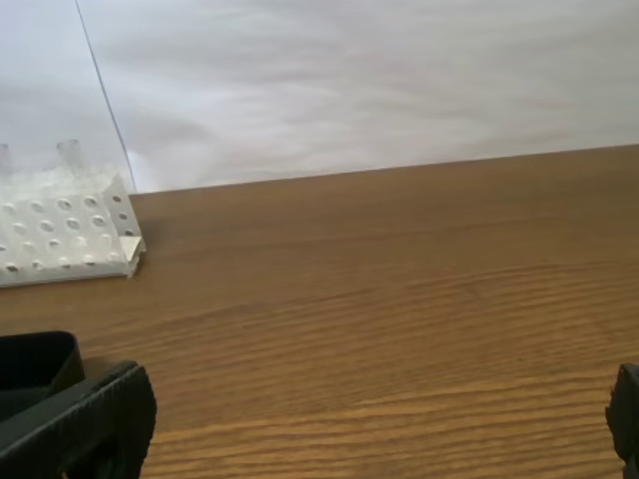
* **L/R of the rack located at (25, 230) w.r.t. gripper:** left
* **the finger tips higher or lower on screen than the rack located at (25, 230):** lower
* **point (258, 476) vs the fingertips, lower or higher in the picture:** lower
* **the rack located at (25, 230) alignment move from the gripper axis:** 31.7 centimeters left and 11.1 centimeters down
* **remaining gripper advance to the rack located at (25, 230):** 29.3 centimeters
